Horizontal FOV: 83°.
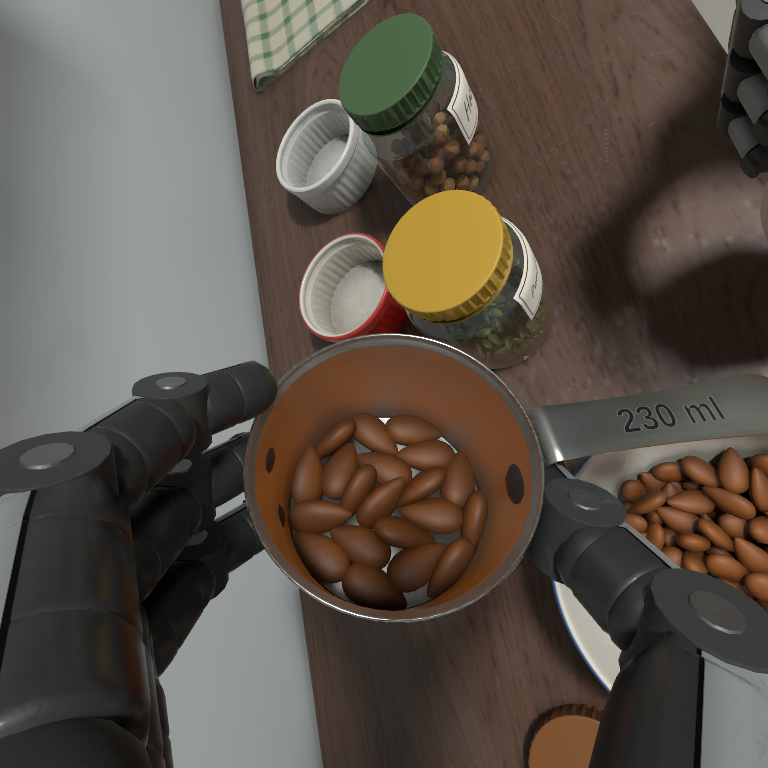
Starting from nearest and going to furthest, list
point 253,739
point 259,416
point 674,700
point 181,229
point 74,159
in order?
point 674,700
point 259,416
point 253,739
point 74,159
point 181,229

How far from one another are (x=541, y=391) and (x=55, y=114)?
0.417m

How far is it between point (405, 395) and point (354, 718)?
0.298 m

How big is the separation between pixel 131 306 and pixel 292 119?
0.991 ft

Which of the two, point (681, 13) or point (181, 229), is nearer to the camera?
point (681, 13)

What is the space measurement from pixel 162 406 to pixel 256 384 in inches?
1.06

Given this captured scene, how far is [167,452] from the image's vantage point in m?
0.087

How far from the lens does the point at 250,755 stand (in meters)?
0.288

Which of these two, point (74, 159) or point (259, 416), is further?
point (74, 159)

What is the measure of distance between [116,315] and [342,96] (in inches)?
8.64

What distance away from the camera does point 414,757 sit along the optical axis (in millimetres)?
298

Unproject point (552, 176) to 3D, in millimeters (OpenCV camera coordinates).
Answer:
(126, -155, 322)

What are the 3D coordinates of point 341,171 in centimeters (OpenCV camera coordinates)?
(-3.7, -18.6, 37.8)

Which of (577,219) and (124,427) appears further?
(577,219)

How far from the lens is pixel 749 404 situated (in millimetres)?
130

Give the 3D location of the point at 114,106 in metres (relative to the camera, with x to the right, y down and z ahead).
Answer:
(-0.238, -0.245, 0.381)

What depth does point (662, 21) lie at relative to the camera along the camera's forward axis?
0.990 ft

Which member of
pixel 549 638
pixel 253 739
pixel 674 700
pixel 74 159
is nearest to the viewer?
pixel 674 700

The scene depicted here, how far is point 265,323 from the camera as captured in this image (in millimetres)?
450

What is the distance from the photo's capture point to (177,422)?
0.092 metres

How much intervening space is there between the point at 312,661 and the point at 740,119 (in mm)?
426

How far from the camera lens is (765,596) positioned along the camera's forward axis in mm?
197

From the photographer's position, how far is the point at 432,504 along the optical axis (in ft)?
0.496
